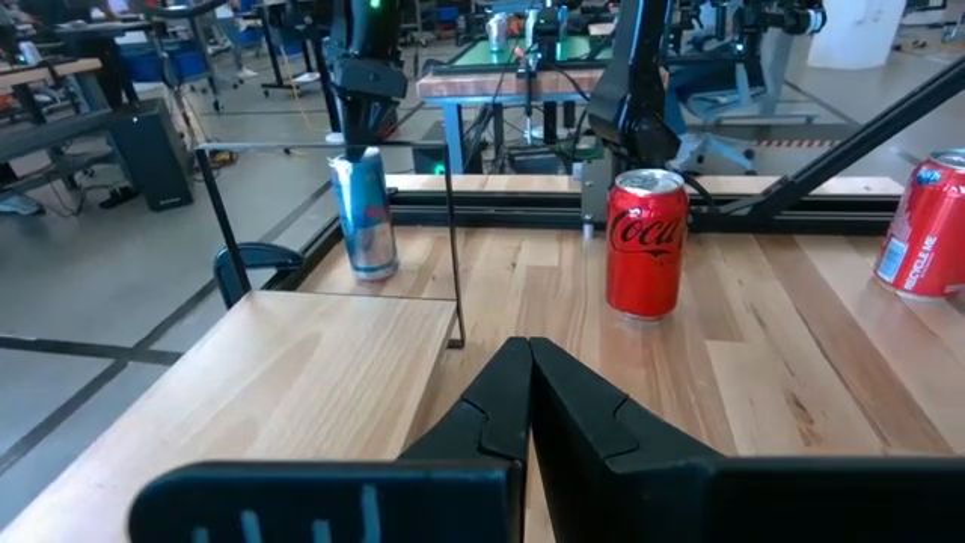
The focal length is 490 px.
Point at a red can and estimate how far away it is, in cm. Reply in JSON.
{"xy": [649, 205], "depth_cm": 38.4}
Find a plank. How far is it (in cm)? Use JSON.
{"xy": [296, 385], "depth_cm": 33.5}
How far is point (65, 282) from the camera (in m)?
2.393
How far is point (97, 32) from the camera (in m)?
3.141
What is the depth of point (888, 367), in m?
0.374
